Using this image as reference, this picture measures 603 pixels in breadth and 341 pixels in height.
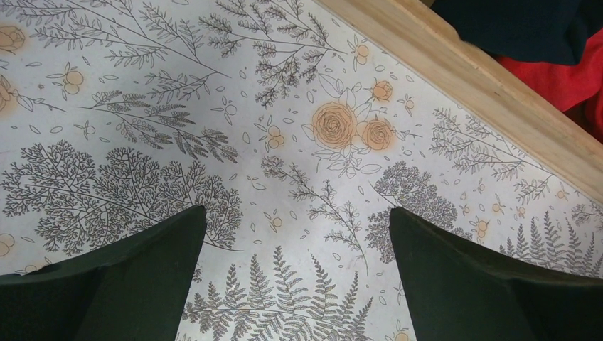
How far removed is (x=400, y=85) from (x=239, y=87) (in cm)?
14.2

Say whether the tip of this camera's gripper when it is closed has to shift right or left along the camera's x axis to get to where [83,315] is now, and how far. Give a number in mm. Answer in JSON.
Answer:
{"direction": "left", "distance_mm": 45}

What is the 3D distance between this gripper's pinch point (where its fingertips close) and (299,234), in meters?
0.102

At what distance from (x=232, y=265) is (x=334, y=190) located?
0.330 ft

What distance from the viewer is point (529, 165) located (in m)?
0.312

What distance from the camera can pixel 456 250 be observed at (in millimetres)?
90

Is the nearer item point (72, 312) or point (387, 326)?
point (72, 312)

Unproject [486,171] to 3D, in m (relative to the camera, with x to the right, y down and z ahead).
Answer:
(0.179, -0.002, 0.297)

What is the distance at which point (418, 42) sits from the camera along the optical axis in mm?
239

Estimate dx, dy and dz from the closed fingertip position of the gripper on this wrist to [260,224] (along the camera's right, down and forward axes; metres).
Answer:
(-0.030, 0.021, 0.090)

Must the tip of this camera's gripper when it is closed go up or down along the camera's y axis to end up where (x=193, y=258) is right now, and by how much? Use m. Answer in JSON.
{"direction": "down", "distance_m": 0.018}

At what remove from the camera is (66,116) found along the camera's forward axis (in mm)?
205

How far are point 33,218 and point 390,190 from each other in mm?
264

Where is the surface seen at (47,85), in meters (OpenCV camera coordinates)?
(-0.171, -0.059, 0.203)

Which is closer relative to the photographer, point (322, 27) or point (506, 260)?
point (506, 260)

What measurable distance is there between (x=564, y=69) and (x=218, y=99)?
313 millimetres

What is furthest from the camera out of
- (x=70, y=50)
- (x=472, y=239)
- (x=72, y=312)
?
(x=472, y=239)

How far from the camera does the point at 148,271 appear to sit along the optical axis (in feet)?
0.310

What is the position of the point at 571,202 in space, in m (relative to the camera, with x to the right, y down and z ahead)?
(0.290, 0.032, 0.326)

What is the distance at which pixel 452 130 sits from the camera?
28.7 centimetres

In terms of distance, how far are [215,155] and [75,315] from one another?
173mm

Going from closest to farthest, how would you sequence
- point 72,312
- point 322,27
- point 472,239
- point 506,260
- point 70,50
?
point 72,312
point 506,260
point 70,50
point 322,27
point 472,239

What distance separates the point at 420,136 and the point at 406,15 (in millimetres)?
104

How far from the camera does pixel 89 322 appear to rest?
6.8 centimetres

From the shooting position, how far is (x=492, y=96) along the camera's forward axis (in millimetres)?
255

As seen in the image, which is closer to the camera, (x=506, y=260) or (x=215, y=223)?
(x=506, y=260)

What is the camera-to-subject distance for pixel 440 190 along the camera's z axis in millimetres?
283
